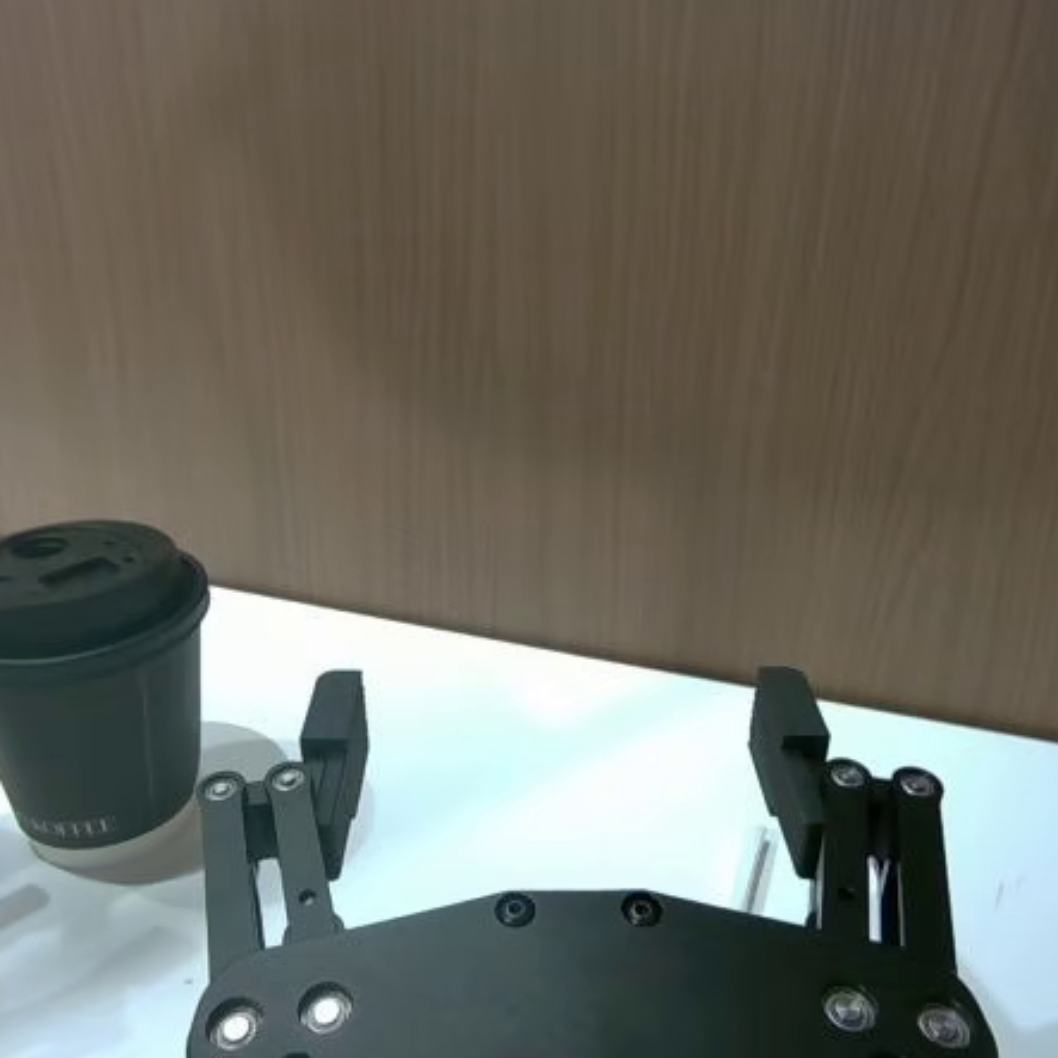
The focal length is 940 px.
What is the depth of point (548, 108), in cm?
38.5
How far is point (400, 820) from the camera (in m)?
0.365
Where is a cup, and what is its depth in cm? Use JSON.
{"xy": [63, 629], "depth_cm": 29.3}
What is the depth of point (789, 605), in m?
0.430
